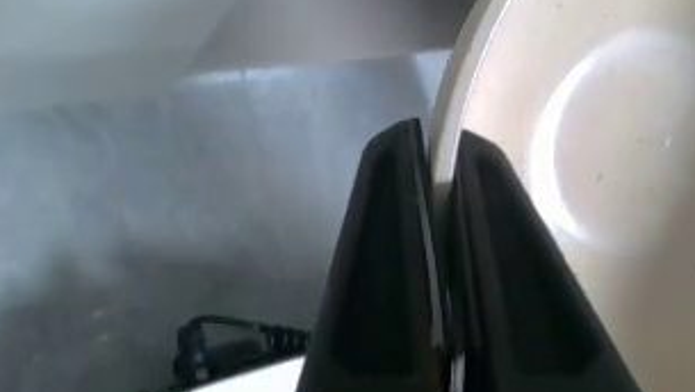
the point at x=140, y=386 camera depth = 82 centimetres
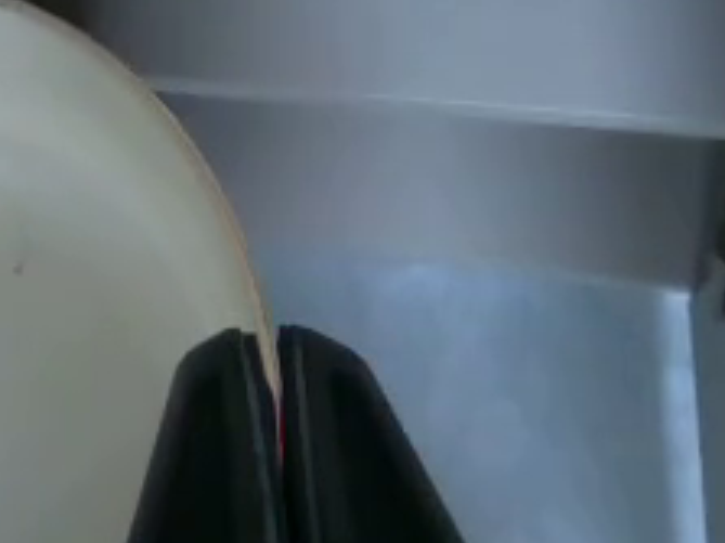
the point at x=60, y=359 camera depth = 16 centimetres
